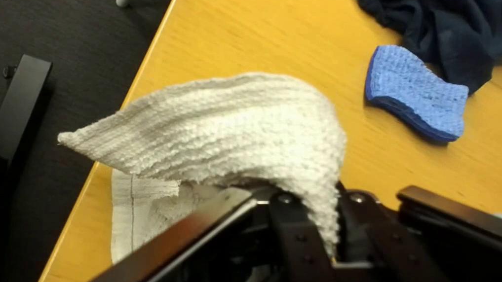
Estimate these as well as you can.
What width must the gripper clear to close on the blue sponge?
Something like 2.3in.
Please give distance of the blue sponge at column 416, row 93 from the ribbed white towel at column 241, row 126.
Straight line: 10.5in.
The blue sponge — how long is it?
close to 4.5in
